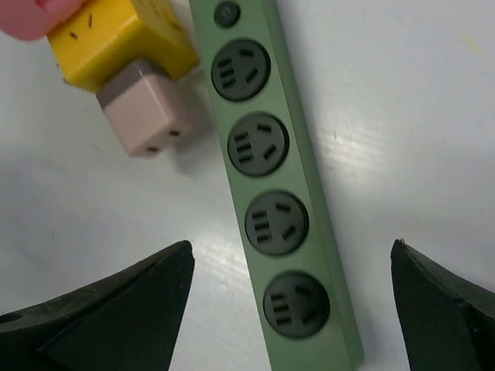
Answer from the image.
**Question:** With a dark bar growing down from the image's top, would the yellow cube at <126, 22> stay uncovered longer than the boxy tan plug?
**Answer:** no

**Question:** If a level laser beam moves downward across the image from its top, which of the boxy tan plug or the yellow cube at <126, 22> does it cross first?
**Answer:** the yellow cube

